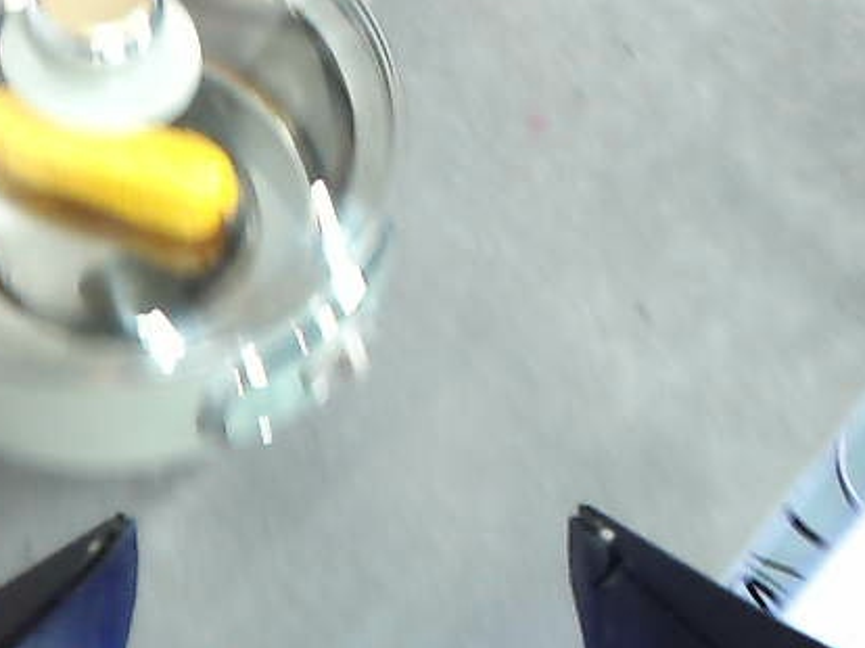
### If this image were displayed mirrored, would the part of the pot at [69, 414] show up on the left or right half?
right

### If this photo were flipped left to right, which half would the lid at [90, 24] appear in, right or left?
right

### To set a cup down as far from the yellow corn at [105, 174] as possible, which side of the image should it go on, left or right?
right

